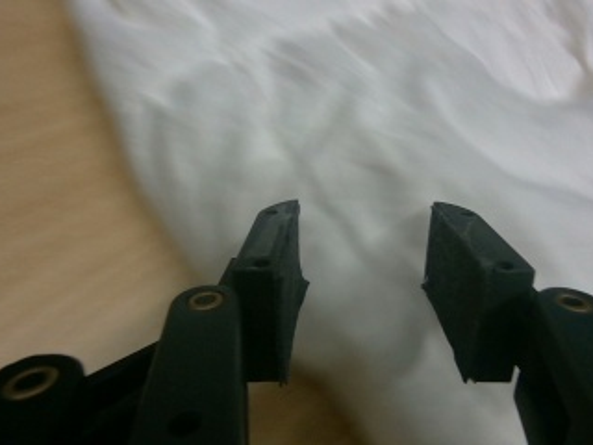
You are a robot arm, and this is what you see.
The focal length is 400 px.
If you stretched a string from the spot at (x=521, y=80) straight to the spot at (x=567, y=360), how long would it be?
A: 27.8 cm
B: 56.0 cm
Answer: A
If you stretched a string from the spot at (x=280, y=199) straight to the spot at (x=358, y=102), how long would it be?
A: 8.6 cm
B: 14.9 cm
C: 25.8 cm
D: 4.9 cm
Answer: A
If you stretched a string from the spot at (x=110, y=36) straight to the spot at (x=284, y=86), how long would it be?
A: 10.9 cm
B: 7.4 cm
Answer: A
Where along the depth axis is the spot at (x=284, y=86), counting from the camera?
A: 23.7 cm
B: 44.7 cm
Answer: A
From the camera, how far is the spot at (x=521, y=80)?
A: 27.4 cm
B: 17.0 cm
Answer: A
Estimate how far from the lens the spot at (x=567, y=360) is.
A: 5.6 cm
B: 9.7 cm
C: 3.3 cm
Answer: A
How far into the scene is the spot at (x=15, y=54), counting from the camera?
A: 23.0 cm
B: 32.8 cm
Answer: A
